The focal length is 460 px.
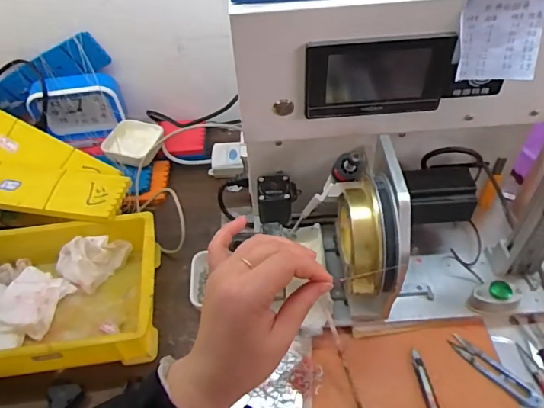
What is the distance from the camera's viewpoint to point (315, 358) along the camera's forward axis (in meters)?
0.529

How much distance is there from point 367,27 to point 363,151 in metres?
0.182

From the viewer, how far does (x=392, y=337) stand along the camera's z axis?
0.543 m

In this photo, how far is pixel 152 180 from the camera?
0.714 meters

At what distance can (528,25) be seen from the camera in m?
0.406

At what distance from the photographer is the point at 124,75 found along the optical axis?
754 millimetres

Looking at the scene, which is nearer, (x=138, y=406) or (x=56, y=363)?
(x=138, y=406)

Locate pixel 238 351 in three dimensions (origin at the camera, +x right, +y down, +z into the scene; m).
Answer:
(-0.024, 0.104, 0.323)

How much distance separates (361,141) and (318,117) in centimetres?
11.3

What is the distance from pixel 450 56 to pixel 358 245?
0.196 m

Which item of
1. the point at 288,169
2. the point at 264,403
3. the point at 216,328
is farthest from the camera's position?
the point at 288,169

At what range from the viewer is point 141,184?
0.703 meters

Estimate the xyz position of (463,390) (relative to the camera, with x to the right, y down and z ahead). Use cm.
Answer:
(20.8, 20.2, 50.5)

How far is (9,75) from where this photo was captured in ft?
2.358

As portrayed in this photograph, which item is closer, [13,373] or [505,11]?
[505,11]

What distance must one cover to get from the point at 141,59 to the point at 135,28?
0.051 metres

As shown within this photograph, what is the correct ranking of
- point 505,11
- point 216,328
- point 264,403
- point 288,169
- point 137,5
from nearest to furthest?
point 216,328
point 505,11
point 264,403
point 288,169
point 137,5

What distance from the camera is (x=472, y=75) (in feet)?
1.416

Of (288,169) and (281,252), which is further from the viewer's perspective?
(288,169)

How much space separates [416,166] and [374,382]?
26.1 cm

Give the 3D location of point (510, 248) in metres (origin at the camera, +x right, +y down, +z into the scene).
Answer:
(0.282, 0.053, 0.545)

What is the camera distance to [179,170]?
2.443 ft

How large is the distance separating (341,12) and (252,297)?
0.844ft
